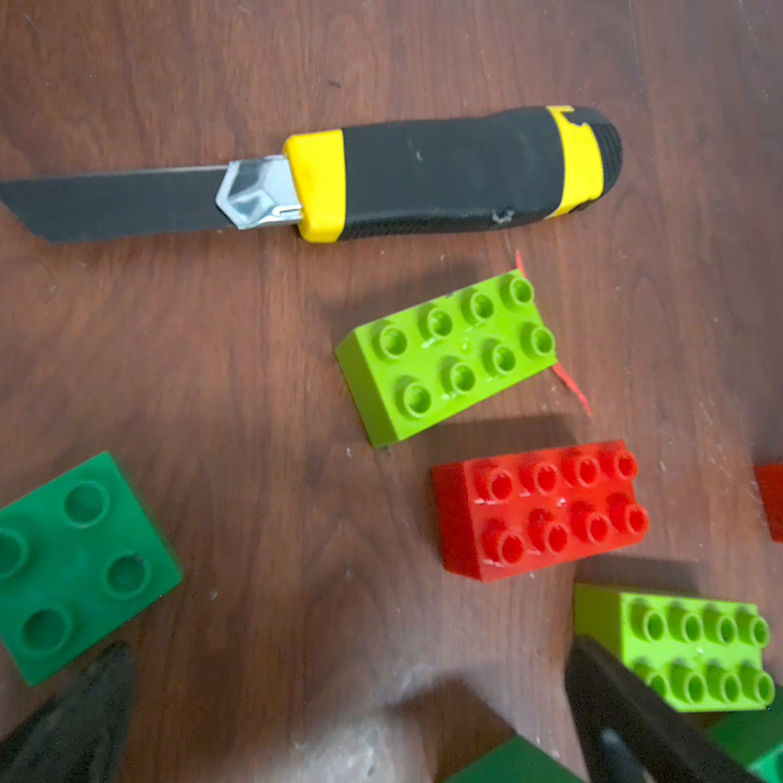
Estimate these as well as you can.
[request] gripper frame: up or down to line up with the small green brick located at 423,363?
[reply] up
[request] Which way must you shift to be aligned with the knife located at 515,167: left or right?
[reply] right
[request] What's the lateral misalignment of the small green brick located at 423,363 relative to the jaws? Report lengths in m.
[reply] 0.019 m right
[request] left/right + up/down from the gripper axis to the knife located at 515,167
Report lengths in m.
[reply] 0.055 m right and 0.088 m up
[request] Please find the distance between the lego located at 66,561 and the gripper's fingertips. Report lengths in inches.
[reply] 2.5 in
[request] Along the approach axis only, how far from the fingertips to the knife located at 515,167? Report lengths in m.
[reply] 0.108 m
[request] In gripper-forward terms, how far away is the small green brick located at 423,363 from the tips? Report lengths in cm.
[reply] 5.4 cm
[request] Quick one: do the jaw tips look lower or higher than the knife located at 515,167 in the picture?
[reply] lower
